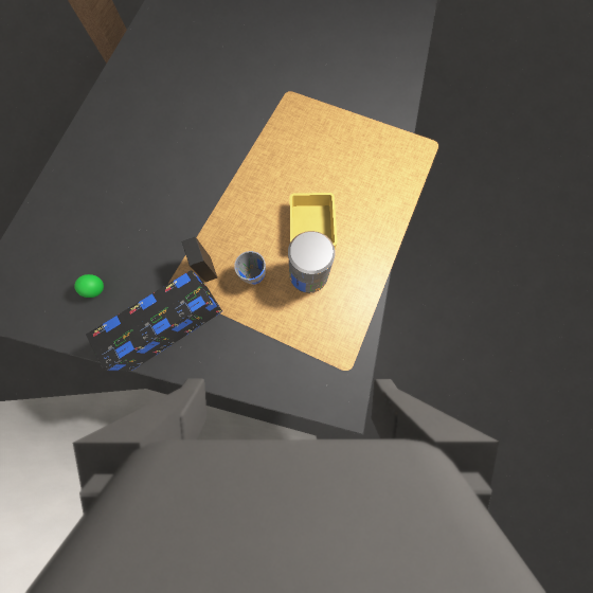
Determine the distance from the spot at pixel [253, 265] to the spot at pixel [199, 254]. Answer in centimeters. about 10.8 cm
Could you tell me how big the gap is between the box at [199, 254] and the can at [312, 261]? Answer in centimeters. about 13.9 cm
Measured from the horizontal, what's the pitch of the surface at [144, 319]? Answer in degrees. about 0 degrees
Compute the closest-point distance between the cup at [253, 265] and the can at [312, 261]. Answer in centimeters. about 4.1 cm
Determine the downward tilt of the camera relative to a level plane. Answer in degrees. about 74 degrees
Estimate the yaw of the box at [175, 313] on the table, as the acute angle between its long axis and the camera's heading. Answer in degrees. about 56 degrees
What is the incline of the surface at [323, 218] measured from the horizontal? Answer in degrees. about 0 degrees
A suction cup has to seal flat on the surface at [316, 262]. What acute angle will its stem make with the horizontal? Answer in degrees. about 90 degrees
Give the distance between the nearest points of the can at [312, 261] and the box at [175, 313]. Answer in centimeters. about 13.9 cm
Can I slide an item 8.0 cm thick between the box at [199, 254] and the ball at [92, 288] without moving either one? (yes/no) yes
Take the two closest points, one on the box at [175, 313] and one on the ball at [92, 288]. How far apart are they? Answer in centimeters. about 8.9 cm
